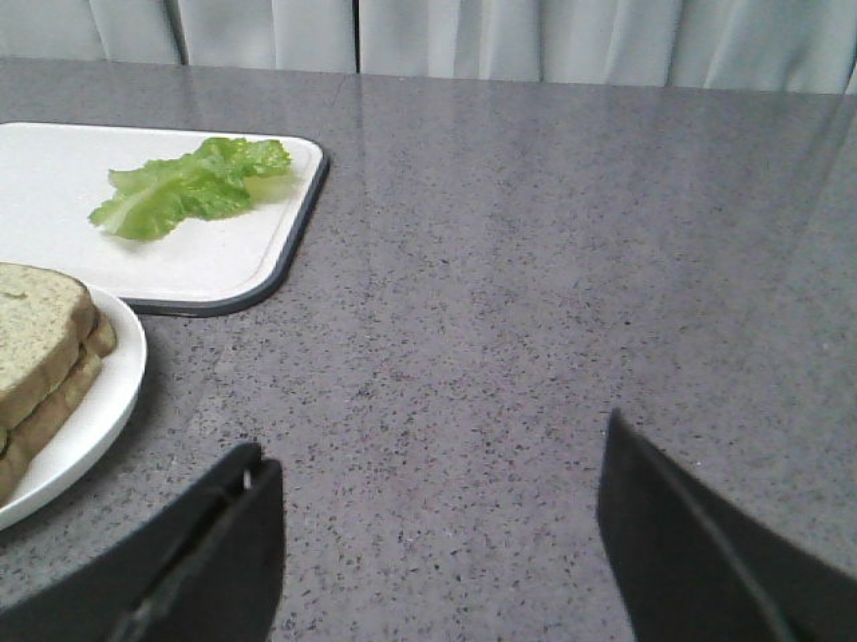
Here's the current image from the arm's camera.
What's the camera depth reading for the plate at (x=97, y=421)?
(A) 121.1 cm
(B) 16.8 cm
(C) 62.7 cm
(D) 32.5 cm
(D)

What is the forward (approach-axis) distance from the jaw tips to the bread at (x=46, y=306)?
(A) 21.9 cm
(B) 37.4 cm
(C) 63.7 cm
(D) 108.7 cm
(A)

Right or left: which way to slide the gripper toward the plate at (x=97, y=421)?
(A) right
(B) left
(B)

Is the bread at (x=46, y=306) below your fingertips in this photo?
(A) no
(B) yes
(A)

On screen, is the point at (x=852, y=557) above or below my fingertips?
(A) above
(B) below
(B)

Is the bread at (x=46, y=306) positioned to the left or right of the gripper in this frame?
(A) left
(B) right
(A)

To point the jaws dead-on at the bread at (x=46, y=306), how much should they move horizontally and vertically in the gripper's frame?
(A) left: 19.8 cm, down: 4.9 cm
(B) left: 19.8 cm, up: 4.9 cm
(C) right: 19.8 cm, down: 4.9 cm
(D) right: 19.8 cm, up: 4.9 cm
(A)

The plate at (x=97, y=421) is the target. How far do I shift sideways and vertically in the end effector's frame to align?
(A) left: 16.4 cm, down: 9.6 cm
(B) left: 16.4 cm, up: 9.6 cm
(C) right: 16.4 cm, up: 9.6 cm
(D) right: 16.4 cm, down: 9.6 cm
(A)

